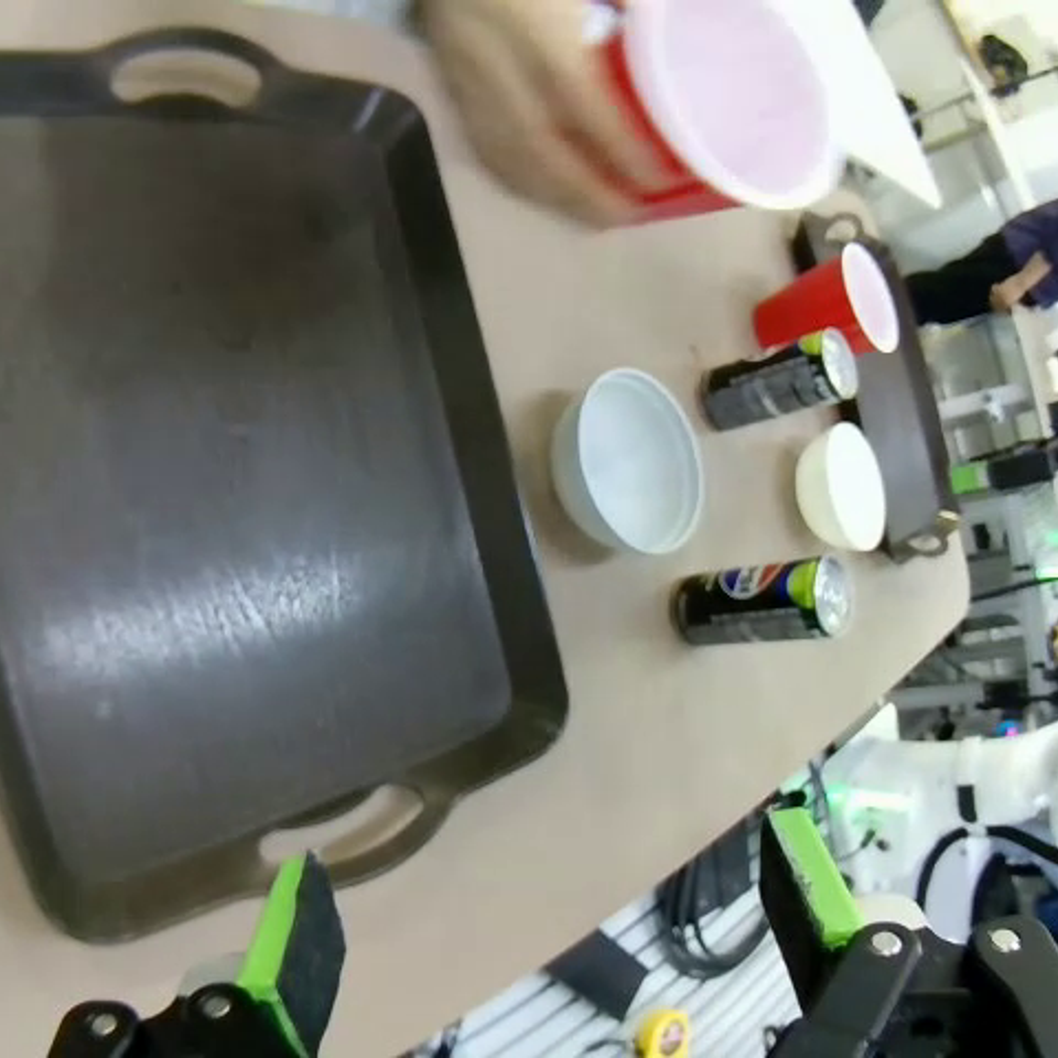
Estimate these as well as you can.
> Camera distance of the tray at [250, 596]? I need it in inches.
about 14.1 in
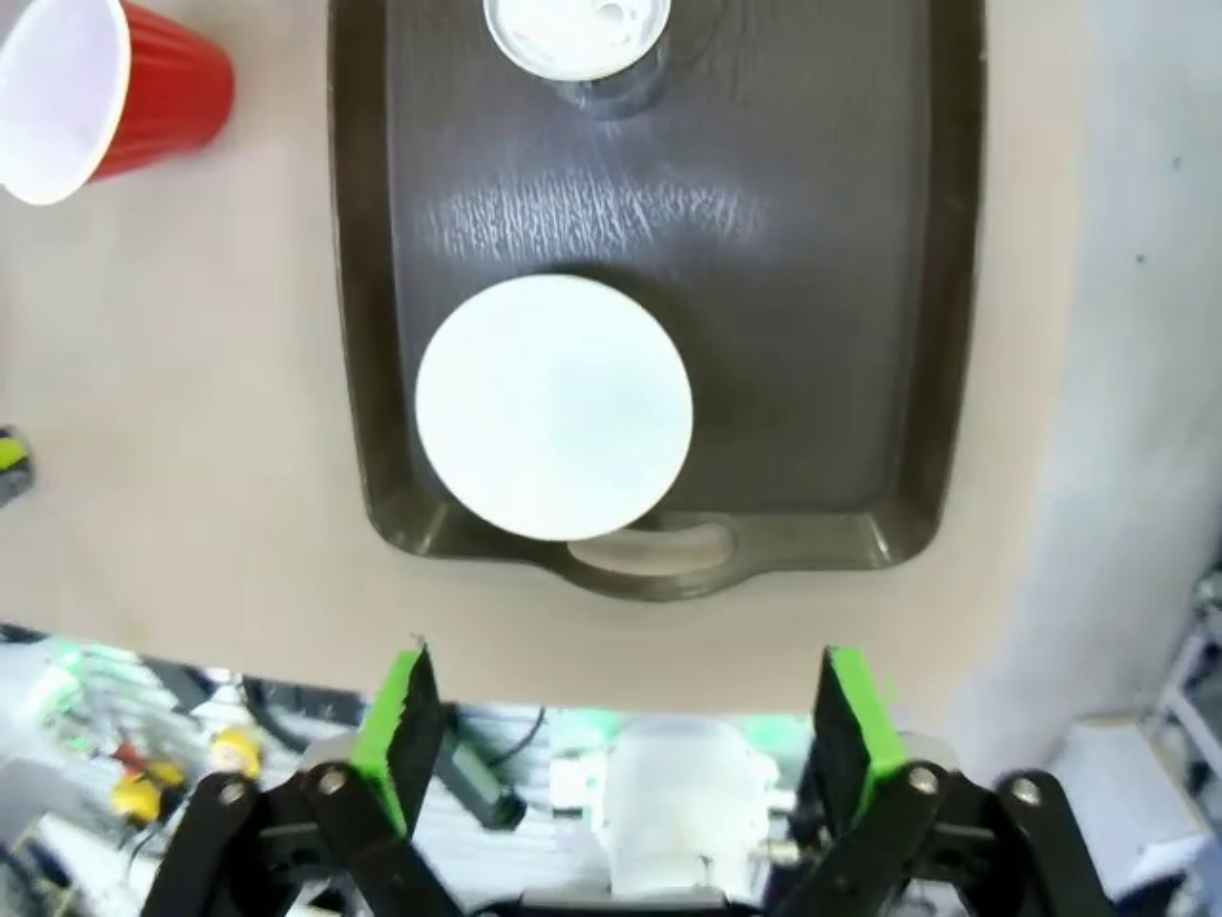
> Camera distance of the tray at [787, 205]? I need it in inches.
about 11.4 in
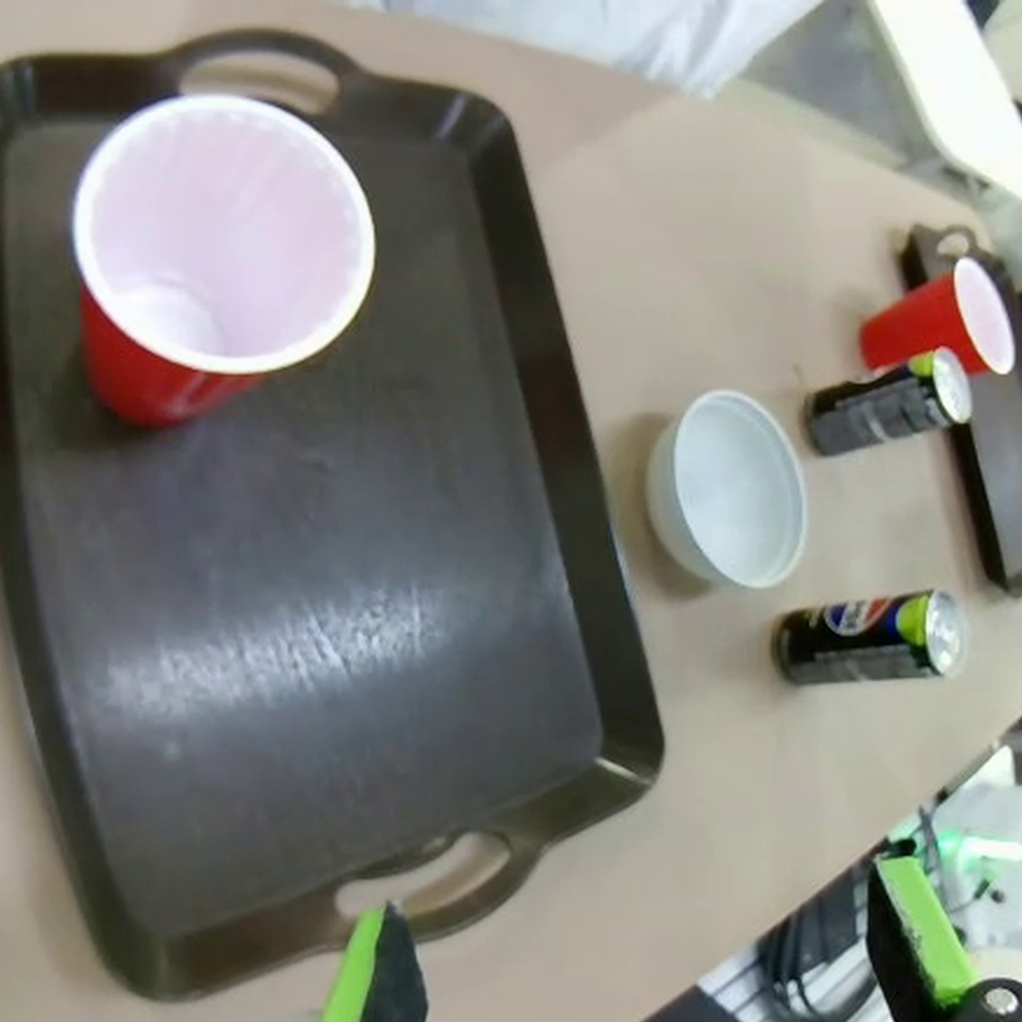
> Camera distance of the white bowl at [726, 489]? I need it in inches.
about 20.4 in
